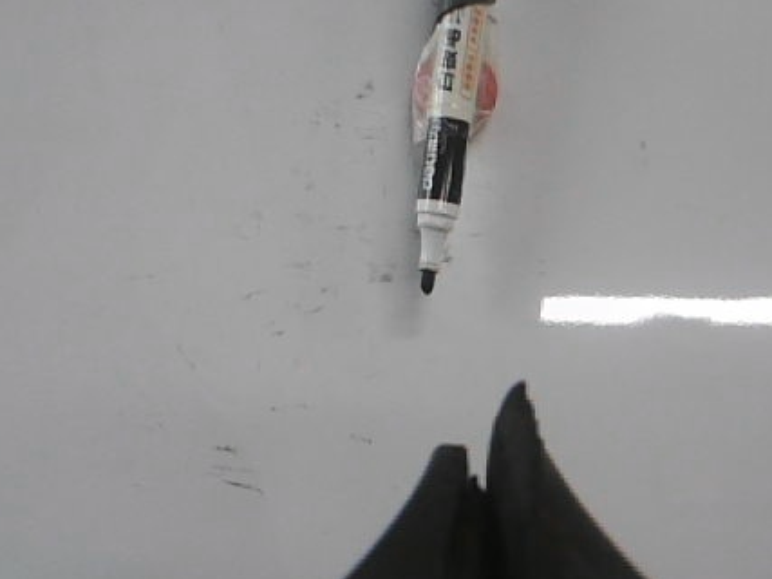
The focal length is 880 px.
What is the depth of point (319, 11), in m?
0.331
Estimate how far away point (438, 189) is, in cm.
30.1
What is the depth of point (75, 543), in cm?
31.3
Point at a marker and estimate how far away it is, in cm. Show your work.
Location: (452, 76)
Opposite edges: (414, 97), (491, 104)
Size in pixels = sqrt((491 - 414)^2 + (104 - 97)^2) = 77 px
Actual size ≈ 2.8 cm
Distance from the camera = focal length * actual size / size in pixels = 880 * 2.8 / 77 = 32.0 cm
